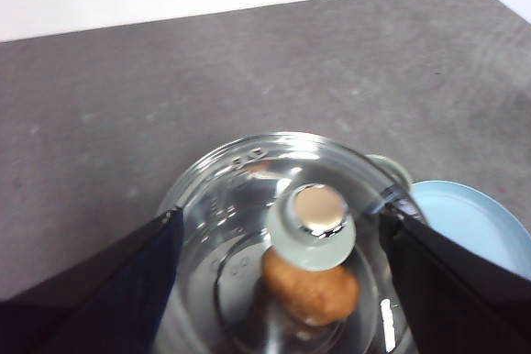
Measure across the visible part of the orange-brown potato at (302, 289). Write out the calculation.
True size ~ 8.4 cm
Edges: (263, 279), (356, 303)
Size in the image = sqrt((356 - 263)**2 + (303 - 279)**2) = 96 px
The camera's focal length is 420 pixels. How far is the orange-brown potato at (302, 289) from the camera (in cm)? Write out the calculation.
Distance = focal length * true size / size in the image = 420 * 8.4 / 96 = 36.8 cm
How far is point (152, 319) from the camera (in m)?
0.106
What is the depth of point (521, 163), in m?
0.664
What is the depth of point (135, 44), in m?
0.713
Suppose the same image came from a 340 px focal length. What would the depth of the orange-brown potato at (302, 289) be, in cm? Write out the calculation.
Distance = focal length * true size / size in the image = 340 * 8.4 / 96 = 29.8 cm
